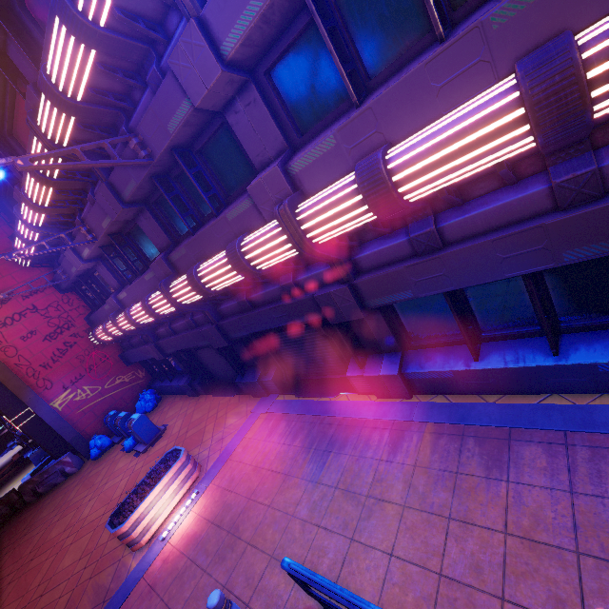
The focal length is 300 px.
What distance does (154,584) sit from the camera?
620 cm

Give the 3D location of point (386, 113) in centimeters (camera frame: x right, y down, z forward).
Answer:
(107, -249, 398)

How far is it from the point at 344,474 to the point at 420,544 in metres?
1.86

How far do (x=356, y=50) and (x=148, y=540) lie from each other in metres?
10.7

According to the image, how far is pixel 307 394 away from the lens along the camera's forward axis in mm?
8922

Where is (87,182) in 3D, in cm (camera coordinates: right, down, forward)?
(-643, -361, 900)

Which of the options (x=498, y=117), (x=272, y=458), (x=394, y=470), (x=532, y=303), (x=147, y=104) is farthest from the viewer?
(x=272, y=458)

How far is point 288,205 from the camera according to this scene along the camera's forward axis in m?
4.89

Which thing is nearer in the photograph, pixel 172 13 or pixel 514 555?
pixel 514 555

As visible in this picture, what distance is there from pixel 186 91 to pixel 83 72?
2346 mm

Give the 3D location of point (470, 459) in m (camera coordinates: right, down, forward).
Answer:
(2.68, 2.50, 4.92)

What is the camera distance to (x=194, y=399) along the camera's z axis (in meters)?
13.4

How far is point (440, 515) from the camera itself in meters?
4.48

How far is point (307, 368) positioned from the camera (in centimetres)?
924

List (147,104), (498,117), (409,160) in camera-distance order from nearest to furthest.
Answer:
(498,117) → (409,160) → (147,104)

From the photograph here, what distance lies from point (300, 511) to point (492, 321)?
5090 mm

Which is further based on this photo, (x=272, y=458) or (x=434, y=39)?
(x=272, y=458)

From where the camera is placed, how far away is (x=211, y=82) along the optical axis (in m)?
4.78

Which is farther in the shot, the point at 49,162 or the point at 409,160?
the point at 49,162

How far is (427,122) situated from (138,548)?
33.8ft

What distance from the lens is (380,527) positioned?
15.7ft

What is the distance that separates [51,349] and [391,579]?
54.0 feet

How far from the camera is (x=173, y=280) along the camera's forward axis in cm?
857
